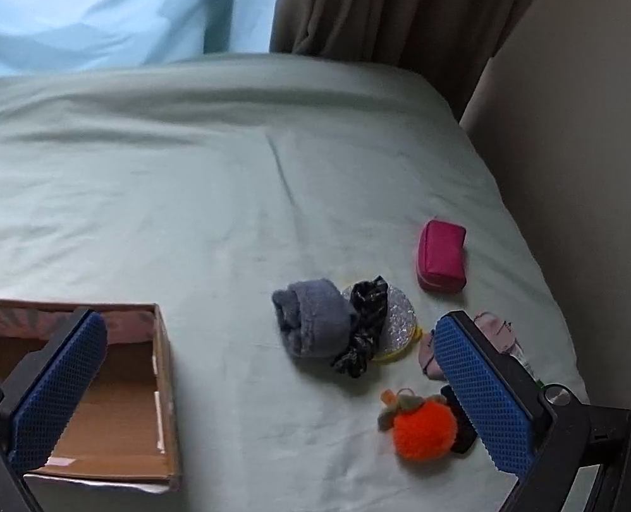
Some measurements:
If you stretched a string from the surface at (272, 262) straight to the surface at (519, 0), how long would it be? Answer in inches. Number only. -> 30.5
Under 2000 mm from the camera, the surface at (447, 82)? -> yes
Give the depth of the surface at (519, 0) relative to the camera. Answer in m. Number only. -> 0.632
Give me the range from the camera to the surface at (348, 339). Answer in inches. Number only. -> 17.8
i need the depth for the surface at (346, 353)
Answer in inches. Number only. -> 18.0
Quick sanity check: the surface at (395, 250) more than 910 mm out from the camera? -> no
